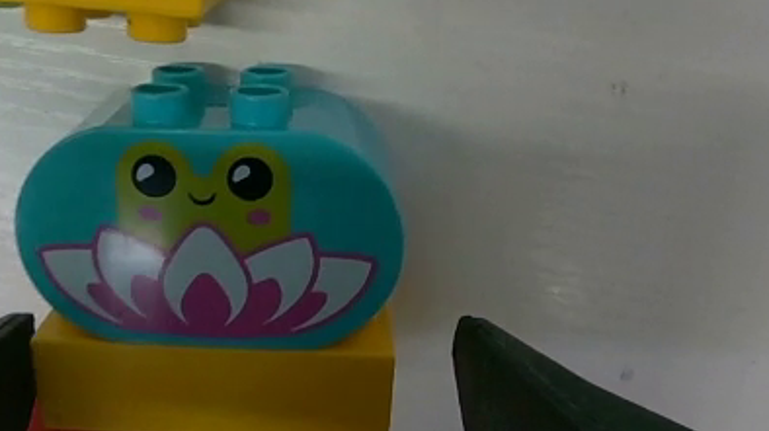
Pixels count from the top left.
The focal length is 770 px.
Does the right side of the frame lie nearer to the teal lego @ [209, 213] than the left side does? no
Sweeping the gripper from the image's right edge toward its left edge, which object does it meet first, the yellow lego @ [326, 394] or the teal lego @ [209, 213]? the yellow lego
